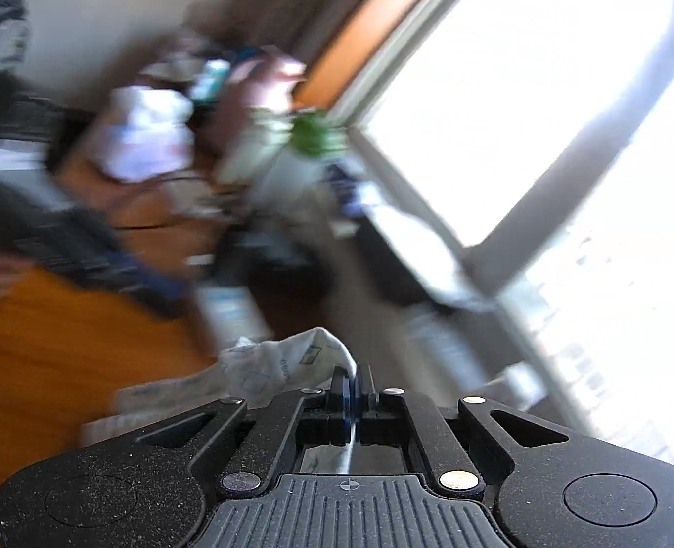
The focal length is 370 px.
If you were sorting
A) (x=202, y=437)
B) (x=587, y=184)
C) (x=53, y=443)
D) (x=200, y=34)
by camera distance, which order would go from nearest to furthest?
1. (x=202, y=437)
2. (x=53, y=443)
3. (x=587, y=184)
4. (x=200, y=34)

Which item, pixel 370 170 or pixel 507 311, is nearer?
pixel 507 311

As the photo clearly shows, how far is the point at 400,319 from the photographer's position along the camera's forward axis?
0.408 m

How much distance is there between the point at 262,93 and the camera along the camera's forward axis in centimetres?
67.7

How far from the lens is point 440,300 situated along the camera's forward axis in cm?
38.2

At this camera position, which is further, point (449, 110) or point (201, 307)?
point (449, 110)

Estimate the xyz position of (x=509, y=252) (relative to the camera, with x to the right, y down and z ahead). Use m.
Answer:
(0.237, -0.032, 0.479)

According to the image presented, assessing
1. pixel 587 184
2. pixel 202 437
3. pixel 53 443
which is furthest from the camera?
pixel 587 184

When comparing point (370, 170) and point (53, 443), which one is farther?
point (370, 170)

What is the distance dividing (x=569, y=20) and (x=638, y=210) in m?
0.447

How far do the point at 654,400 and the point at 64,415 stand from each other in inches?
22.04

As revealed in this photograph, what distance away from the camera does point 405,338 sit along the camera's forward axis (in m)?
0.386

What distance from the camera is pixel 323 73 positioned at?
0.893m

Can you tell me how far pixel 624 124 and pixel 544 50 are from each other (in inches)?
10.66

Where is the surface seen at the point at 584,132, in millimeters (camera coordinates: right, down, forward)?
(345, -204, 415)

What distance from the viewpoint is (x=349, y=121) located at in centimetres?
96.3

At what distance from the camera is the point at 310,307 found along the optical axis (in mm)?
525

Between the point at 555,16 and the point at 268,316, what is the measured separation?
2.544 ft

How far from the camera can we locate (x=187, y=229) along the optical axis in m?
0.495

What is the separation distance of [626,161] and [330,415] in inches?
20.22

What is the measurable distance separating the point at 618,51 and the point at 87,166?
865 millimetres

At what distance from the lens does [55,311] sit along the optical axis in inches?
11.30

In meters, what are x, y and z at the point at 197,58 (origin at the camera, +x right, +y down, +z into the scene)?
(-0.491, -0.753, 1.084)
